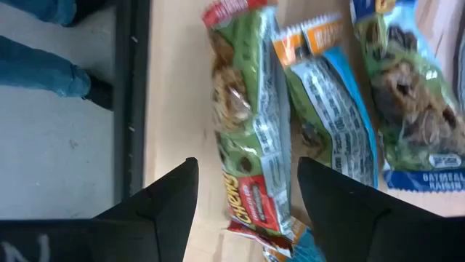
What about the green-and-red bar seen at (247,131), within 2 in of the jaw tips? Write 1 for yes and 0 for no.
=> 1
